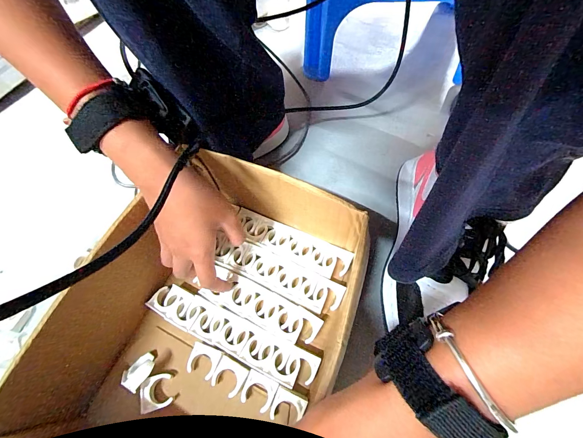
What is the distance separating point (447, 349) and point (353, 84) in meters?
0.508

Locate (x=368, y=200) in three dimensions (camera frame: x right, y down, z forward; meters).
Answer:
(0.108, -0.026, 0.402)

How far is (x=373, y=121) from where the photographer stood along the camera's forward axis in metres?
0.478

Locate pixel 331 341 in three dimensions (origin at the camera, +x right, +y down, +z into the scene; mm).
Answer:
(44, 136, 319)

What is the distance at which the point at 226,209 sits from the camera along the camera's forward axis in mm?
269

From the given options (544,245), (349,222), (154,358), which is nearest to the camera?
(544,245)

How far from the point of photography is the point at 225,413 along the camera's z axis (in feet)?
0.986

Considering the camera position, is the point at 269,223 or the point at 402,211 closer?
the point at 402,211

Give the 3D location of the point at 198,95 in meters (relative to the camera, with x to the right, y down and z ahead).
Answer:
(-0.086, -0.114, 0.264)

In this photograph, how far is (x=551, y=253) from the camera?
0.384 ft

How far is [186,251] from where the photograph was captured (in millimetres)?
274

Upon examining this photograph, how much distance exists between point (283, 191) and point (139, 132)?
145 mm

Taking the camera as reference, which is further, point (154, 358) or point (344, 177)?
point (344, 177)

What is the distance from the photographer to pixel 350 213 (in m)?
0.271

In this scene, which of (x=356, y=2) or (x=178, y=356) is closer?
(x=178, y=356)

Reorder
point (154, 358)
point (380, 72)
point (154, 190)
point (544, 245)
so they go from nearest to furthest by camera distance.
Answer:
point (544, 245)
point (154, 190)
point (154, 358)
point (380, 72)

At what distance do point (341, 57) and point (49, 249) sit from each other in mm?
615

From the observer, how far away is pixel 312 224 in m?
0.339

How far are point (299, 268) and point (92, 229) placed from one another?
405 mm

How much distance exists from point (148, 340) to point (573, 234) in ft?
1.263

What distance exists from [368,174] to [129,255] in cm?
33.1

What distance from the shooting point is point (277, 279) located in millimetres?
344

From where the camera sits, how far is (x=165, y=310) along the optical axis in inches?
13.31
